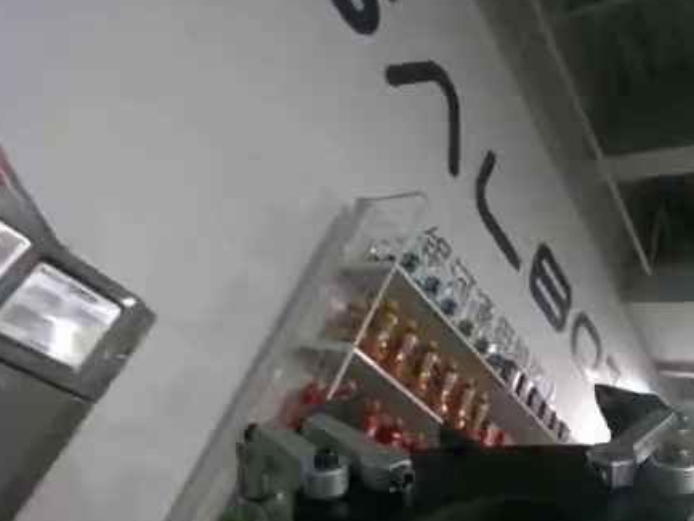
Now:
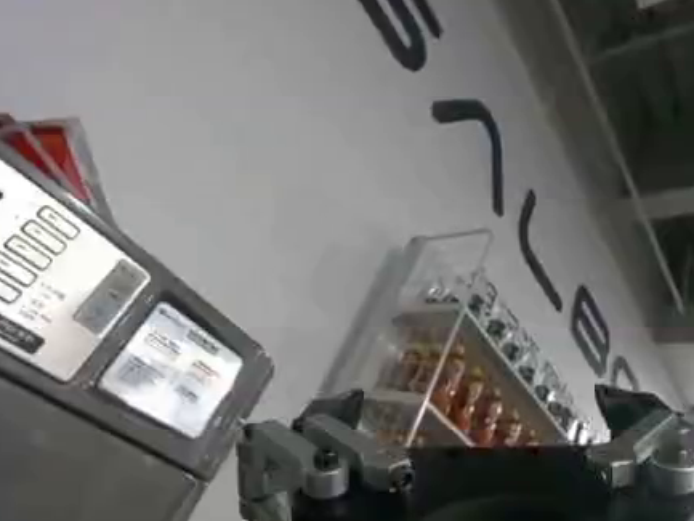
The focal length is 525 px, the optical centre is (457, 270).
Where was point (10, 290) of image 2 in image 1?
out of view
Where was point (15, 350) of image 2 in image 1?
out of view
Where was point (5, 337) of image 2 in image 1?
out of view
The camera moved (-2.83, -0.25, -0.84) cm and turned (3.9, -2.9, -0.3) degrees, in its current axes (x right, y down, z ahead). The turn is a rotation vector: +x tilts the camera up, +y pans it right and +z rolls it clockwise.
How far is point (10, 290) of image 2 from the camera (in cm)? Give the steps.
In image 1: out of view, so can't triangulate
Depth by eye ≈ 41.4 cm
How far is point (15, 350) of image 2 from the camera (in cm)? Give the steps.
In image 1: out of view, so can't triangulate
Depth by eye ≈ 41.3 cm
